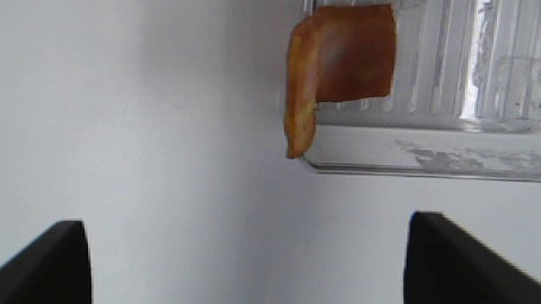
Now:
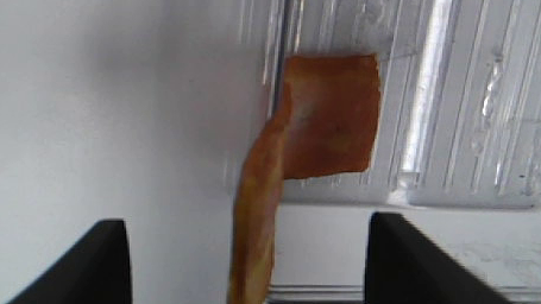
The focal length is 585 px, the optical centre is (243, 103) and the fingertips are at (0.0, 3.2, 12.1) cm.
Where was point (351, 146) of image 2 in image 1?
[375, 76]
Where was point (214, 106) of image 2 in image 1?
[268, 47]
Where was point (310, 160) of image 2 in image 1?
[343, 87]
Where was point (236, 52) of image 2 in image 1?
[283, 5]
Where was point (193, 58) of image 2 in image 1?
[251, 11]
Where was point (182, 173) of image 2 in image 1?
[244, 100]
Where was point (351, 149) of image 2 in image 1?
[375, 78]
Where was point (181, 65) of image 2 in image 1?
[243, 16]
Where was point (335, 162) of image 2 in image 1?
[363, 88]
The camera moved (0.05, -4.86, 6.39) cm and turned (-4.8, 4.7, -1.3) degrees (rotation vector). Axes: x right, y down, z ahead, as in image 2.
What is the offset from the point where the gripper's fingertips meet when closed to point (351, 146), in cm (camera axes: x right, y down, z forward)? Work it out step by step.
Same point in image 1: (375, 76)
Lens distortion: small
Without the rotation = (375, 76) rotated by (4.8, -4.7, 1.3) degrees = (327, 30)
Parallax in y = 30 - 146 = -116 px
Pixels from centre = 30 - 103 = -73 px
Depth = (focal length * move down - pixels from centre * move ahead) / parallax = (585 * (-4.86) - (-73) * 6.39) / (-116) = (-2843.1 - (-466.47)) / (-116) = -2376.63 / (-116) = 20.5 cm
Right of the camera = (x - centre x) * depth / focal length = (351 - 243) * 20.5 / 585 = 3.8 cm
Down from the camera = (y - centre y) * depth / focal length = (146 - 103) * 20.5 / 585 = 1.5 cm
From the fingertips = (right, down, depth) - fingertips = (3.8, 1.5, 20.5) - (0.0, 3.2, 12.1) = (3.8, -1.7, 8.4) cm
If I closed now, would that point be between the fingertips? no
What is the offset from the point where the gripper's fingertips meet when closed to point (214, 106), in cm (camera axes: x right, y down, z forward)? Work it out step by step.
Same point in image 1: (268, 47)
Lens distortion: small
Without the rotation = (268, 47) rotated by (4.8, -4.7, 1.3) degrees = (222, -3)
Parallax in y = -3 - 106 = -109 px
Pixels from centre = -3 - 103 = -106 px
Depth = (focal length * move down - pixels from centre * move ahead) / parallax = (585 * (-4.86) - (-106) * 6.39) / (-109) = (-2843.1 - (-677.34)) / (-109) = -2165.76 / (-109) = 19.9 cm
Right of the camera = (x - centre x) * depth / focal length = (214 - 243) * 19.9 / 585 = -1.0 cm
Down from the camera = (y - centre y) * depth / focal length = (106 - 103) * 19.9 / 585 = 0.1 cm
From the fingertips = (right, down, depth) - fingertips = (-1.0, 0.1, 19.9) - (0.0, 3.2, 12.1) = (-1.0, -3.1, 7.8) cm
If I closed now, would that point be between the fingertips? no
